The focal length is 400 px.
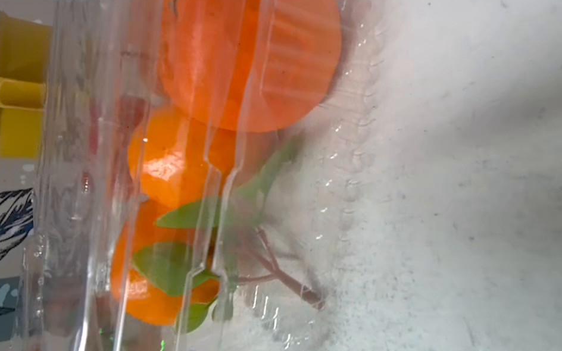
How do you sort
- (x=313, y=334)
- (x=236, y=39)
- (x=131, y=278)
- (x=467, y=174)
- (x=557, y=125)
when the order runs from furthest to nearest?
1. (x=131, y=278)
2. (x=313, y=334)
3. (x=236, y=39)
4. (x=467, y=174)
5. (x=557, y=125)

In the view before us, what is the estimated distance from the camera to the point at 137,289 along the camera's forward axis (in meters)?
0.217

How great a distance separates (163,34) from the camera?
167 mm

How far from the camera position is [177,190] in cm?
19.4

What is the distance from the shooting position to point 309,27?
0.506 ft

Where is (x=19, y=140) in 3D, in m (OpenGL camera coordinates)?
(-0.288, 0.041, -0.564)

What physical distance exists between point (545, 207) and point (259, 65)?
10.7 centimetres

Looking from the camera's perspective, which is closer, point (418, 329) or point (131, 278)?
point (418, 329)

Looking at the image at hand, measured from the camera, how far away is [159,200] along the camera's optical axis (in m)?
0.202

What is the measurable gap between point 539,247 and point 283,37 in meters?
0.110

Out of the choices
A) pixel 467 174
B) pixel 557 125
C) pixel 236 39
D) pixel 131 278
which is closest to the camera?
pixel 557 125

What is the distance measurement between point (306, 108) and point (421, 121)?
0.052m

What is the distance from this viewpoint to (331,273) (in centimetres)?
18.3

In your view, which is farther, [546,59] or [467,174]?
[467,174]

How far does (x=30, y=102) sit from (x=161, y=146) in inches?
15.29

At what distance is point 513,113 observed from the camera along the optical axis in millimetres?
104

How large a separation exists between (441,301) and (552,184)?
0.053 metres

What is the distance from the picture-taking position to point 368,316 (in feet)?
0.526

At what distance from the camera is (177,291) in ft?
0.691

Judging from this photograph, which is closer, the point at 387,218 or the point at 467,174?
the point at 467,174

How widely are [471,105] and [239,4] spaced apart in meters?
0.087

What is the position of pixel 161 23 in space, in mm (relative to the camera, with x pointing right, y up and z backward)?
(-43, 55, -168)

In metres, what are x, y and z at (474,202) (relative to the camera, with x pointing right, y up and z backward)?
(0.061, -0.008, -0.117)
